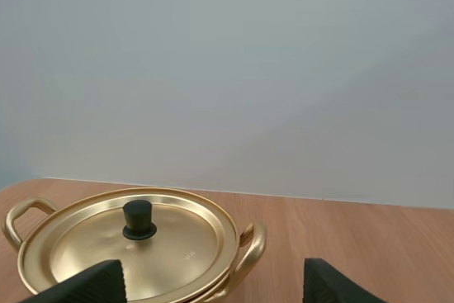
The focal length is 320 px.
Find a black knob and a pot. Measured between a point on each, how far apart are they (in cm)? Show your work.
Black knob: at (139, 229), depth ≈ 25.5 cm
Pot: at (175, 242), depth ≈ 26.2 cm
Offset in the image plane ≈ 3.0 cm
Depth offset = 26.2 - 25.5 = 0.7 cm
Distance = √(offset in the image plane² + depth offset²) = √(3.0² + 0.7²) = 3.1 cm
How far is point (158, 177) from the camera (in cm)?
50.2
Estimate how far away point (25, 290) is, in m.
0.302
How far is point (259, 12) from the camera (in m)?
0.390
